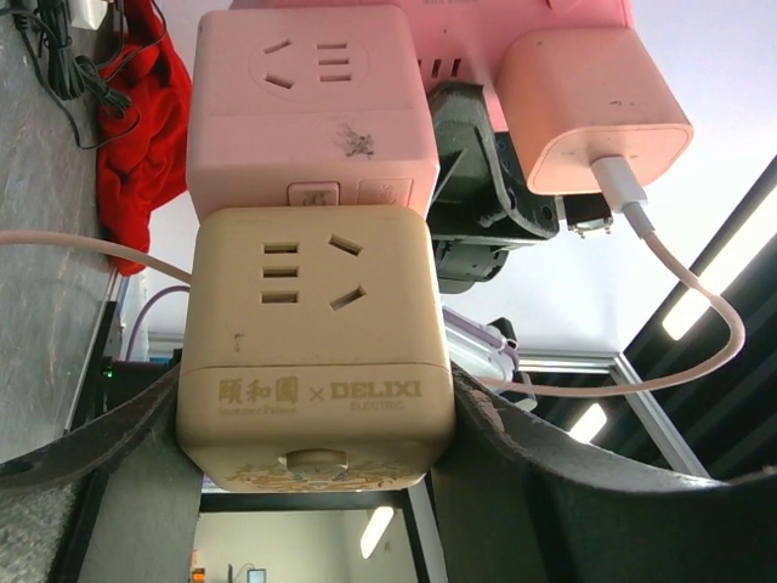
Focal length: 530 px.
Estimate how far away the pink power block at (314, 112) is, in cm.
12.7
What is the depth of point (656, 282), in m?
0.92
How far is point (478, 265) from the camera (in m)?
0.36
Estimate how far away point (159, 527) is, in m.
0.09
